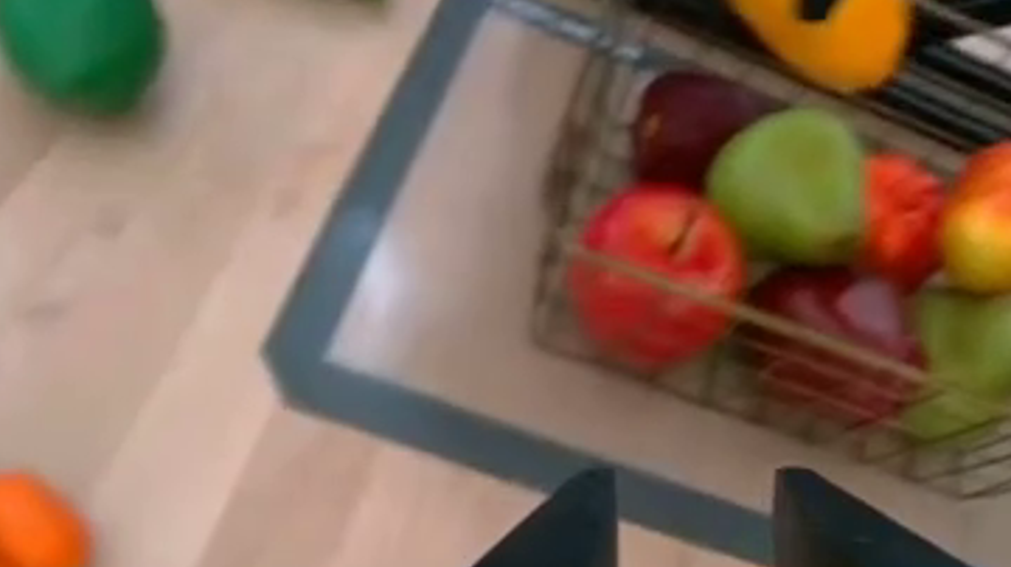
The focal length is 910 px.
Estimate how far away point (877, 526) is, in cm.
8.6
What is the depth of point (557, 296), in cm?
44.9
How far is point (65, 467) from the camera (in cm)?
34.9
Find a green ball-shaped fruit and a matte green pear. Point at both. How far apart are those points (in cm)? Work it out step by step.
Green ball-shaped fruit: at (74, 9), depth ~ 37.6 cm
Matte green pear: at (784, 175), depth ~ 40.5 cm
Offset across the image ~ 30.8 cm
Depth offset = 40.5 - 37.6 = 2.9 cm
Straight-line distance = sqrt(offset across the image**2 + depth offset**2) = sqrt(30.8**2 + 2.9**2) = 30.9 cm
